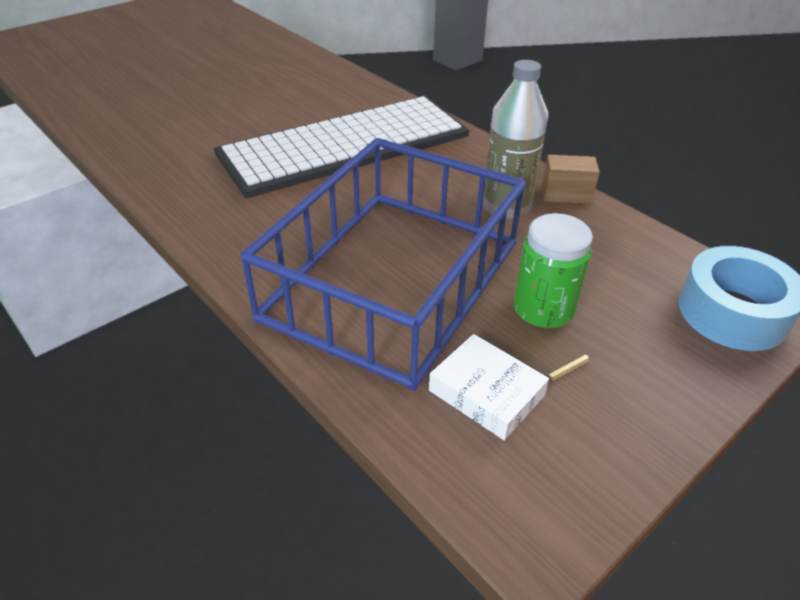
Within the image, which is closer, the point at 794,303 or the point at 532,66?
the point at 794,303

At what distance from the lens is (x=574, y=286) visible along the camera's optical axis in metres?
0.66

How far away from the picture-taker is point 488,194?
84.8 centimetres

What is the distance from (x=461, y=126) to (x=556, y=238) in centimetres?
41.9

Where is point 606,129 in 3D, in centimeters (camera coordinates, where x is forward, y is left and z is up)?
(244.6, -77.0, 63.6)

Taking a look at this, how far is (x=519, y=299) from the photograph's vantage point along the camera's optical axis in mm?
700

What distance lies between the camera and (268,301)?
28.09 inches

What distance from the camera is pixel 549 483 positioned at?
567mm

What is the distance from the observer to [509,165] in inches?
31.52

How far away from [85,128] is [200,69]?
254 millimetres

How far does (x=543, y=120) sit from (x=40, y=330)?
1.31m

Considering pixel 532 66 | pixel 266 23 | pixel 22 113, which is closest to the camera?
pixel 532 66

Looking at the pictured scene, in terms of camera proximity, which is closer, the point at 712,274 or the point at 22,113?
the point at 712,274

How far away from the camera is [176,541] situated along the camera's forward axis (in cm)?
124.4

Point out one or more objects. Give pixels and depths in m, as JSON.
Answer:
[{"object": "keyboard", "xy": [334, 144], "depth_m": 0.953}, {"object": "block", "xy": [570, 179], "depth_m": 0.855}]

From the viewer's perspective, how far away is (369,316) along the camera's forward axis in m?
0.60

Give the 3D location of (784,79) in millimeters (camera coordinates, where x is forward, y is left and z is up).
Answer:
(2787, -1634, 937)

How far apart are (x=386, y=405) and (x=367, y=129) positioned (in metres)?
0.51
